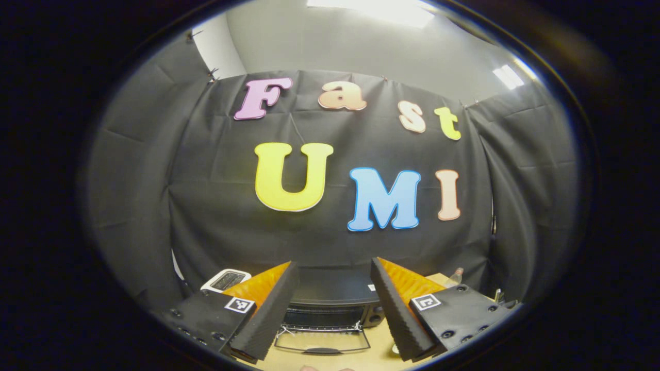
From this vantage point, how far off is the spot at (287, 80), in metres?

0.734 m

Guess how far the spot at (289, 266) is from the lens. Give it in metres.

0.134 m

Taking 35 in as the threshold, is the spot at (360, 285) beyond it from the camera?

no

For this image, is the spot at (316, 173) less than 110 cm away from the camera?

yes

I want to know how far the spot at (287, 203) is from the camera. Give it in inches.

26.2 in

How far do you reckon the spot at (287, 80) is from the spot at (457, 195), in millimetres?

1251 mm

